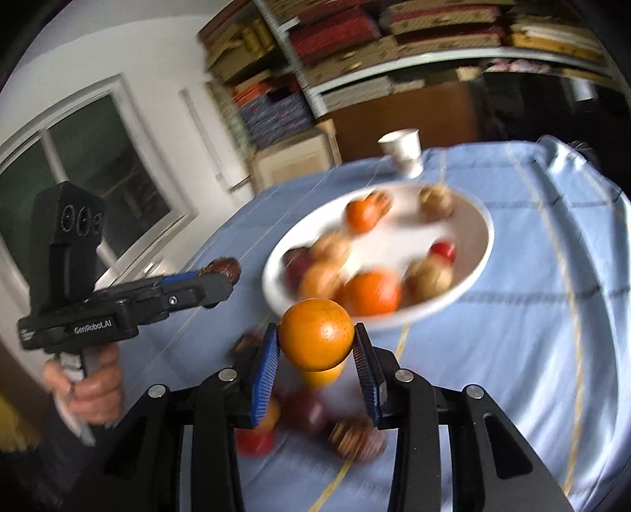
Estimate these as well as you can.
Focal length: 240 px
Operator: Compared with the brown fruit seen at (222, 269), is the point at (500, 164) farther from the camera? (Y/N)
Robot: Y
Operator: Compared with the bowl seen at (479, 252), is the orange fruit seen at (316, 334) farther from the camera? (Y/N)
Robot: N
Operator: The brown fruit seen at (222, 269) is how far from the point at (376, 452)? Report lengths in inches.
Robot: The segment joining the point at (376, 452) and the brown fruit seen at (222, 269) has a length of 6.0 inches.
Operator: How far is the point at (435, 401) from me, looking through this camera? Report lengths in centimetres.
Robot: The point at (435, 401) sits 6.2 centimetres from the camera.
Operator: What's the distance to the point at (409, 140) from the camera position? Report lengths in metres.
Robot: From the lens, the point at (409, 140) is about 0.378 metres away.
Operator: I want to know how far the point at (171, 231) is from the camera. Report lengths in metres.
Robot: From the viewpoint of this photo, the point at (171, 231) is 1.251 metres away.
